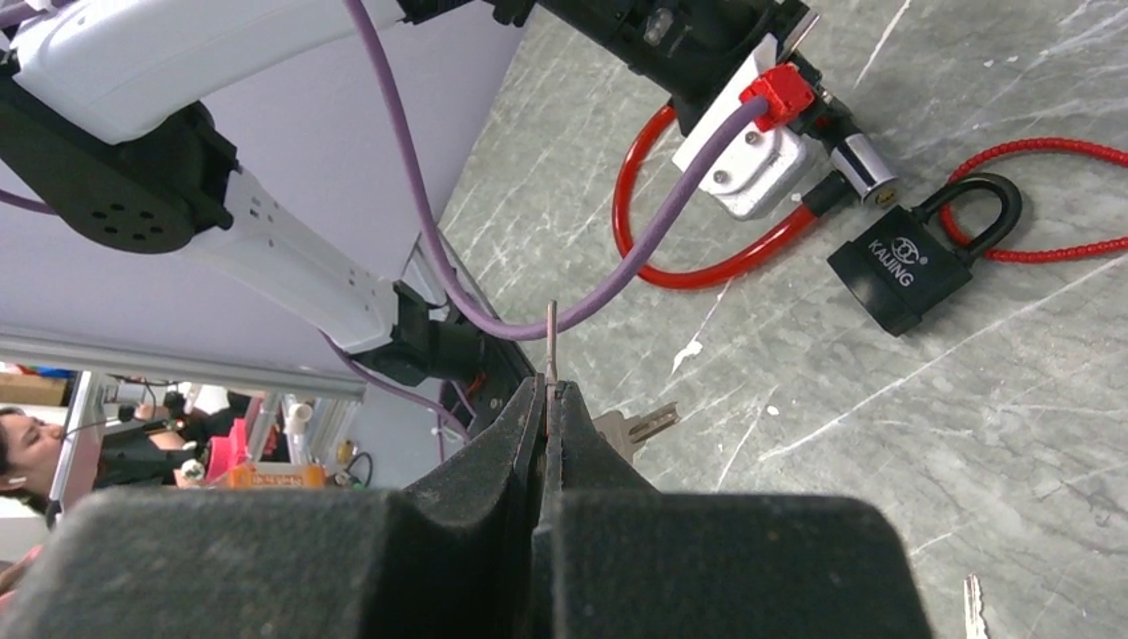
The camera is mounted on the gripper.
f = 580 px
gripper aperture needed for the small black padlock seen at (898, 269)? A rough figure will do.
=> About 46 millimetres.
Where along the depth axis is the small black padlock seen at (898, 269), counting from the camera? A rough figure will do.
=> About 299 millimetres.
